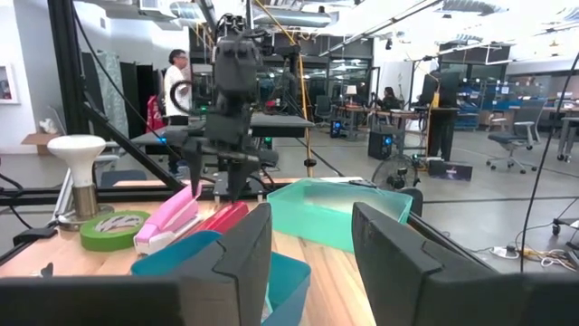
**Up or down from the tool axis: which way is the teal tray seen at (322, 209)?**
Down.

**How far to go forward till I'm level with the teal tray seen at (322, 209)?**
36.2 cm.

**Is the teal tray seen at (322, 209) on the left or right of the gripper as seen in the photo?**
Right.

